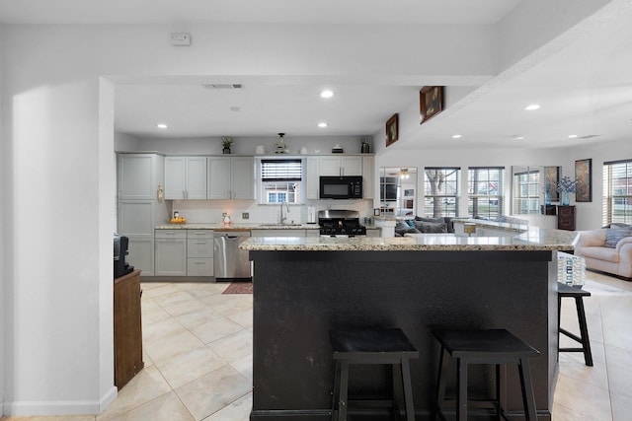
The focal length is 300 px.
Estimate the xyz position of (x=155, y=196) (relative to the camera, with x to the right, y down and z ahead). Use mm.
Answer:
(-2626, -226, 4930)

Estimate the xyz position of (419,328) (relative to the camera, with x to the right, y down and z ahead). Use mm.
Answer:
(619, 711, 1809)

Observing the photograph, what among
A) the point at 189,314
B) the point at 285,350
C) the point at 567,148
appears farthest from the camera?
the point at 567,148

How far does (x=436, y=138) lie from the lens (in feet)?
17.5

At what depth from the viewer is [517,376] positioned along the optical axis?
1.78 m

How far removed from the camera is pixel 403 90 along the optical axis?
3.17 m

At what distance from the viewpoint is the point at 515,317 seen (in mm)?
1809

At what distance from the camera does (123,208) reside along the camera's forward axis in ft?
16.1

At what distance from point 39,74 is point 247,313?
9.31 ft

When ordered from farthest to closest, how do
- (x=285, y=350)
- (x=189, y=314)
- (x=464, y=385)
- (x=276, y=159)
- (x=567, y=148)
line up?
1. (x=567, y=148)
2. (x=276, y=159)
3. (x=189, y=314)
4. (x=285, y=350)
5. (x=464, y=385)

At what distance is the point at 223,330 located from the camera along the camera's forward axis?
3.10 m

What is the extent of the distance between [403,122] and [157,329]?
3.68m

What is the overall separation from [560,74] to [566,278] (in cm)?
185

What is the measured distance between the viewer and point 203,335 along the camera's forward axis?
299 cm

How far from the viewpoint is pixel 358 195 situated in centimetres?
518

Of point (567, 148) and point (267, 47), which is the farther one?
point (567, 148)

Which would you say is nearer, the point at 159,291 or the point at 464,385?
the point at 464,385

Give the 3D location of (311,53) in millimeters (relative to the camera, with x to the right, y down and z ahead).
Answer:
(-29, -1019, 1956)

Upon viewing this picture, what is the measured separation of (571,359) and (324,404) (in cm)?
223

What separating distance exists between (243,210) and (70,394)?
3812 mm

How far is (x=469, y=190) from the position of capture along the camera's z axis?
6801 millimetres

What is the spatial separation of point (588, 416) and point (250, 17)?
325 cm

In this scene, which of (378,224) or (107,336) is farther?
(378,224)
